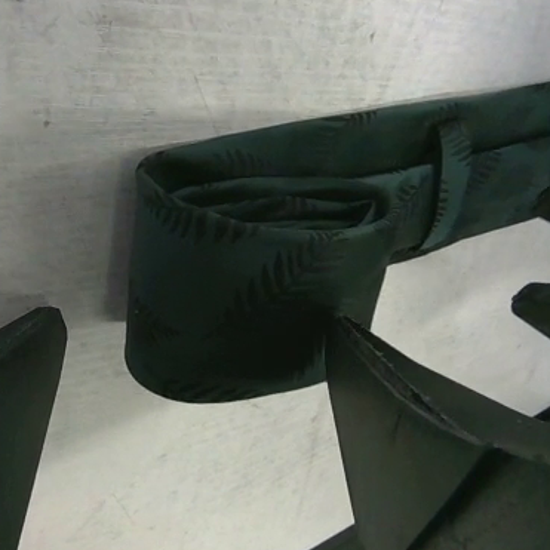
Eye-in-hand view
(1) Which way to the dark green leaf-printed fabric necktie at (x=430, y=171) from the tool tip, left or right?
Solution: That's right.
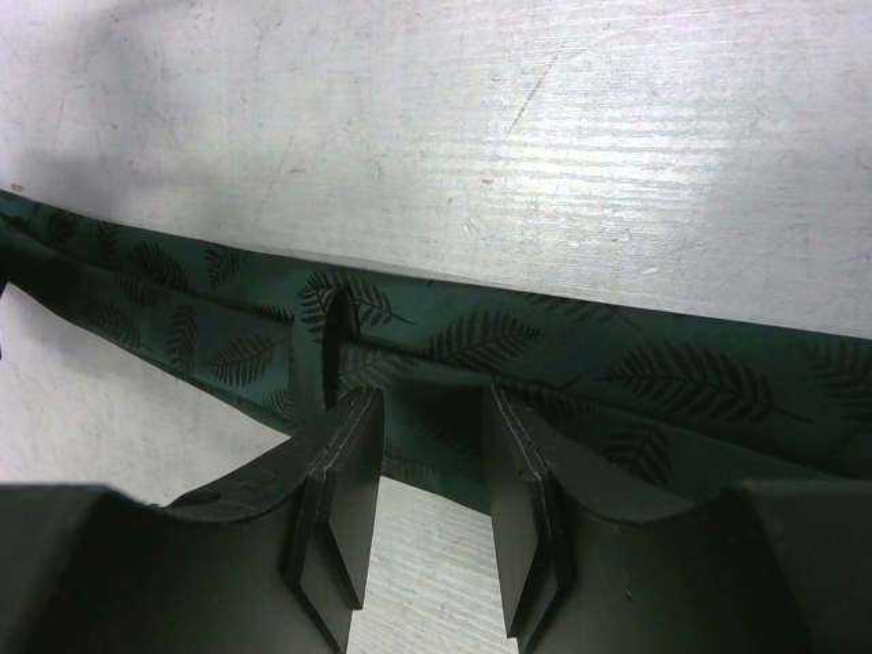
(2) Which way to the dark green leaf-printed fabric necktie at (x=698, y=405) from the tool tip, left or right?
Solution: That's right.
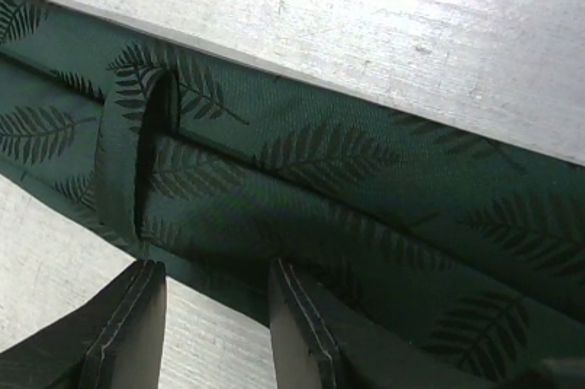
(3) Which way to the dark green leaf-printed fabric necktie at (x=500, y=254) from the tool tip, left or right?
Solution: That's right.
